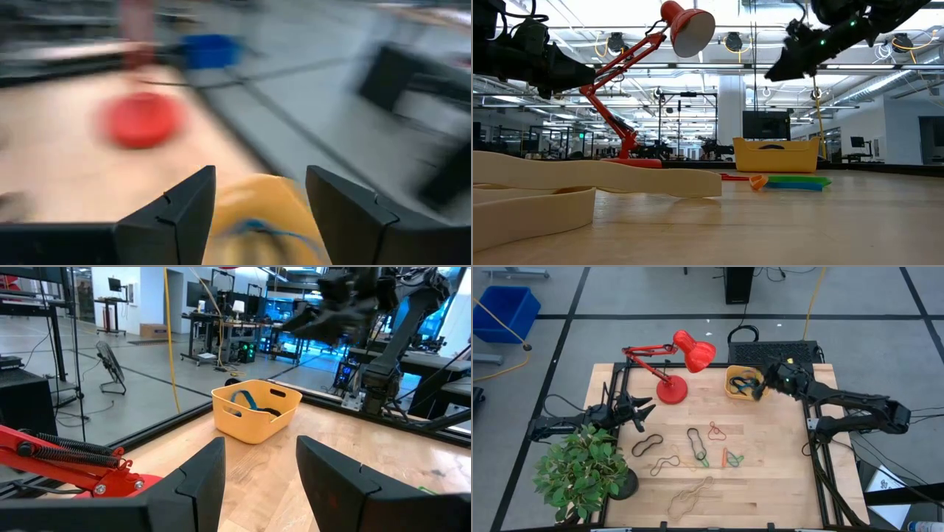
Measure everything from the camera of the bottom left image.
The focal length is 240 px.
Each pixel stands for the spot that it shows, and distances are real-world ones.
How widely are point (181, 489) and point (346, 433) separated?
58.4cm

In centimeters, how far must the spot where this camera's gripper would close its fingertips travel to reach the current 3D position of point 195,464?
4.1

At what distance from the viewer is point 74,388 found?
8.228ft

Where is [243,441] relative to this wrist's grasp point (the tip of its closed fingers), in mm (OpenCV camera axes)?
(2, 57, 355)

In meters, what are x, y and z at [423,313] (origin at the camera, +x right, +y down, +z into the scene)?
(0.476, -0.225, 0.603)

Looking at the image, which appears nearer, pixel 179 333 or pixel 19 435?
pixel 19 435

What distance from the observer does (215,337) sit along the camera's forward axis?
4.892 meters

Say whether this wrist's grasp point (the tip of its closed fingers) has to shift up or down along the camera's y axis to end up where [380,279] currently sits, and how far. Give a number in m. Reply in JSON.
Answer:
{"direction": "up", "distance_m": 0.260}

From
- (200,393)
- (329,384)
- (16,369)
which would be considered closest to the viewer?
(16,369)

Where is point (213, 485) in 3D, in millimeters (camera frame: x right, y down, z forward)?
(-8, 27, 76)

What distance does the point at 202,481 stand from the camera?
65mm

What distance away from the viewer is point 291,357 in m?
5.095

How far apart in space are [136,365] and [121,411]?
185.2 cm

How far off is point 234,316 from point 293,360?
159.7cm

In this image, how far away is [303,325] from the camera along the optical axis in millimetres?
478

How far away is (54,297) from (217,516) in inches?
109.25

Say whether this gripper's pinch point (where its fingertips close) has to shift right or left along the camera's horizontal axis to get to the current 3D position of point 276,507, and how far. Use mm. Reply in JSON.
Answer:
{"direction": "right", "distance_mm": 43}

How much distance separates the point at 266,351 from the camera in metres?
5.336

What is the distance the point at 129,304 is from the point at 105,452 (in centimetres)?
623.3

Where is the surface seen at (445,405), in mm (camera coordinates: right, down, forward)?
(871, 13, 987)

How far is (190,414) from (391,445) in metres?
0.461

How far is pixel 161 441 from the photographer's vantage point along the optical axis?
0.434 m

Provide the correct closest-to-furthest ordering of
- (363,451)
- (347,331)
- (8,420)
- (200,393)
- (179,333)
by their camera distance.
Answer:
(347,331) → (363,451) → (8,420) → (200,393) → (179,333)

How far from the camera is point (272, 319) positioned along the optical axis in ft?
15.852

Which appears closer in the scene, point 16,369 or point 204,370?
point 16,369

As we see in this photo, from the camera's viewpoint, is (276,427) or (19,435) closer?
(19,435)

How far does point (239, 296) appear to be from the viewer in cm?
440.4
